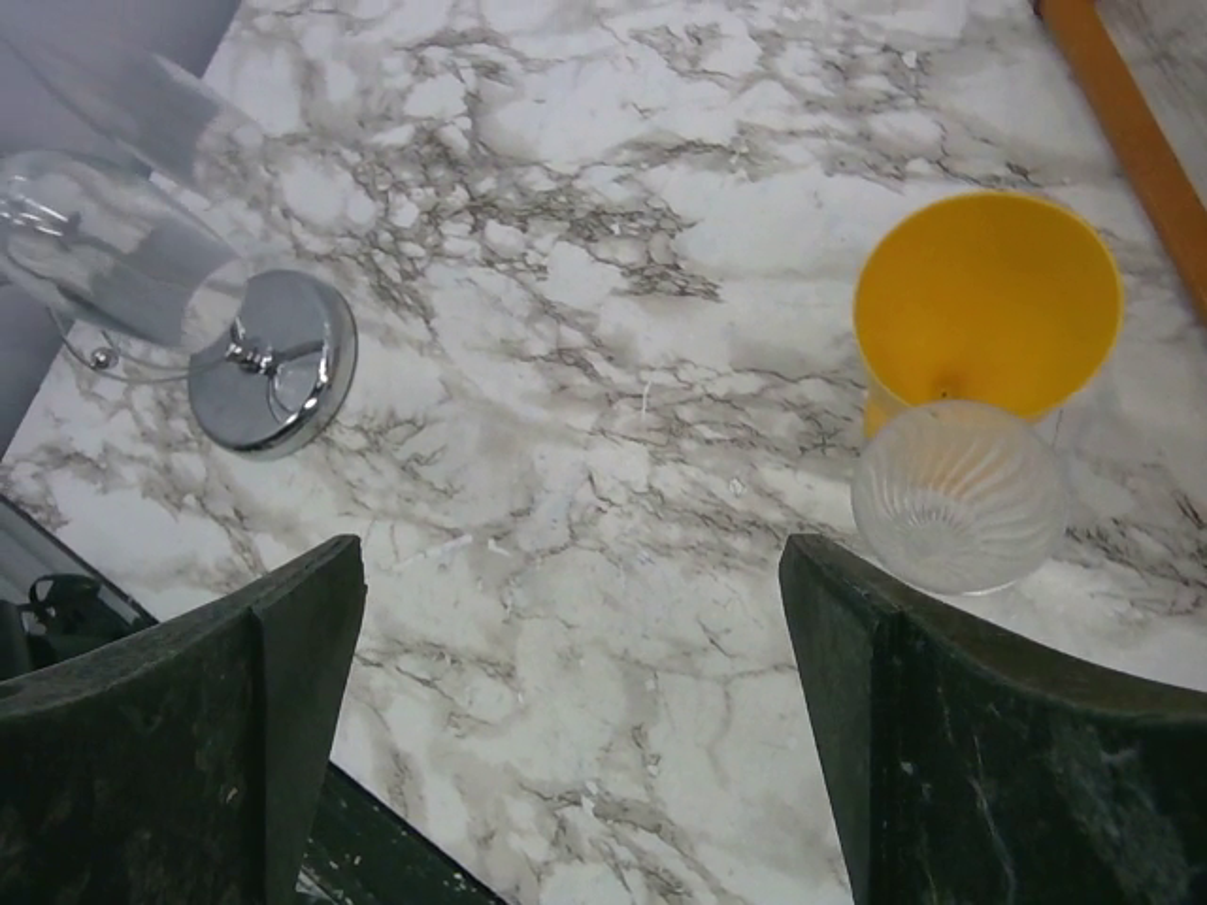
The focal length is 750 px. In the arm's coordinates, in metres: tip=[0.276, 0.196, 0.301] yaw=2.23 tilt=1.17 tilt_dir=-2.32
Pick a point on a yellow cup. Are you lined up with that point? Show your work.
Yellow cup: pixel (991, 293)
Going straight down, the gripper lands at: (766, 614)
Offset right in the image ~ 0.110 m
Offset up in the image ~ 0.109 m
Image right, in the arm's axes = (cos(yaw), sin(yaw)) = (cos(2.23), sin(2.23)) = (-0.612, 0.790)
Image up, in the arm's axes = (-sin(yaw), cos(yaw)) = (-0.790, -0.612)
Move = offset right * image right + offset up * image up = 0.110 * (-0.612, 0.790) + 0.109 * (-0.790, -0.612) = (-0.153, 0.020) m
New position = tip + move = (0.276, 0.196) + (-0.153, 0.020) = (0.123, 0.216) m
Length of the move = sqrt((-0.153)**2 + 0.020**2) = 0.154 m
Lined up (within 0.02 m)? 0.154 >= 0.02, so no
